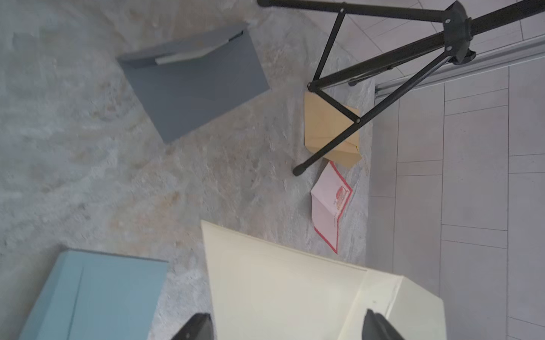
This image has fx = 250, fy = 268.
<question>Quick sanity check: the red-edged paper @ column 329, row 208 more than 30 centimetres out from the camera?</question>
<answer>yes</answer>
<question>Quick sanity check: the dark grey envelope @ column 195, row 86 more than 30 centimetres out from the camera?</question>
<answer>yes</answer>
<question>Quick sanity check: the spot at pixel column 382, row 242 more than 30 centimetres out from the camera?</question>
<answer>yes</answer>
